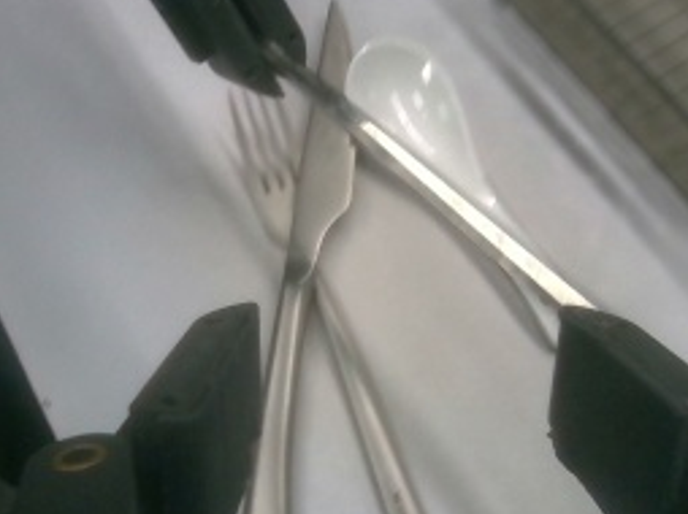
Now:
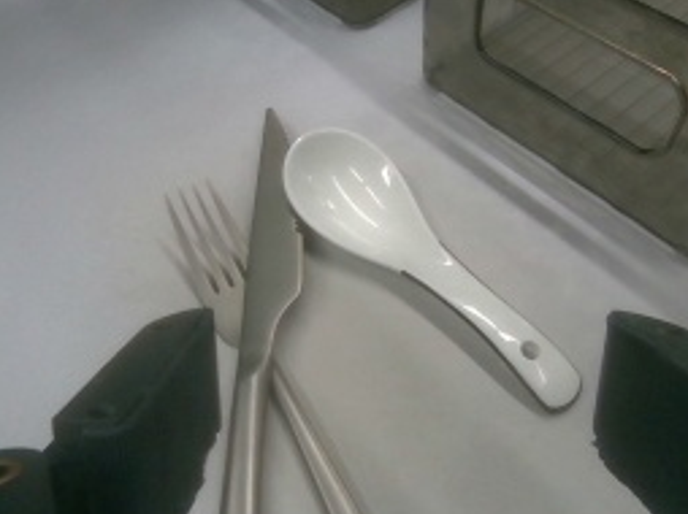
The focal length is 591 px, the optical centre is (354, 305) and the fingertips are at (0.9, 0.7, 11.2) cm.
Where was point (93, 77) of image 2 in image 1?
out of view
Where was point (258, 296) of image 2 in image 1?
[308, 203]
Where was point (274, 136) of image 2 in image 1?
[337, 34]
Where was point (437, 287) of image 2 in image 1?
[474, 223]
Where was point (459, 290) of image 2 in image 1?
[493, 229]
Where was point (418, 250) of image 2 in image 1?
[463, 183]
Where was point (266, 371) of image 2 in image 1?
[310, 280]
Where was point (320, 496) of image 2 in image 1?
[348, 395]
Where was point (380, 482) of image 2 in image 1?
[399, 390]
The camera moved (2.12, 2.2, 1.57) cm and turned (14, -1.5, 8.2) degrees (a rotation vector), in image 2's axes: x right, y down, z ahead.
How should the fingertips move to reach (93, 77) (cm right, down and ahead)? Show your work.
In image 1: out of view, so can't triangulate
Depth by eye ~ 29.1 cm
Right of the camera ~ -12.9 cm
Down from the camera ~ -11.4 cm
Offset = (right, down, depth) - fingertips = (-12.9, -11.4, 29.1) - (0.9, 0.7, 11.2) = (-13.8, -12.1, 17.9) cm
Is that point where the fingertips would close? no
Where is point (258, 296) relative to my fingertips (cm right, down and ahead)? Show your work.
In image 1: (308, 203)
Lens distortion: small
Corrected for the turn = (308, 203) rotated by (-14, 1.5, -8.2) degrees = (320, 354)
Parallax in x = 320 - 258 = 62 px
Pixels from centre = 320 - 354 = -34 px
Depth = (focal length * move right - pixels from centre * move ahead) / parallax = (591 * 2.12 - (-34) * 1.57) / 62 = (1252.92 - (-53.38)) / 62 = 1306.3 / 62 = 21.1 cm
Right of the camera = (x - centre x) * depth / focal length = (258 - 354) * 21.1 / 591 = -3.4 cm
Down from the camera = (y - centre y) * depth / focal length = (296 - 305) * 21.1 / 591 = -0.3 cm
Offset = (right, down, depth) - fingertips = (-3.4, -0.3, 21.1) - (0.9, 0.7, 11.2) = (-4.3, -1.0, 9.9) cm
Is that point where the fingertips would close? no
